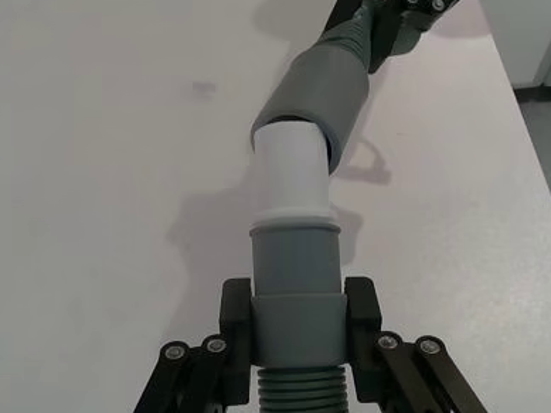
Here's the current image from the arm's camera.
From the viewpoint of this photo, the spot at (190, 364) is 15.6 centimetres away.
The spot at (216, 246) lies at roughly 32.7 centimetres from the camera.
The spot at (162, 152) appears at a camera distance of 37.2 centimetres.
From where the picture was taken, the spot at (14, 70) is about 42.5 centimetres away.
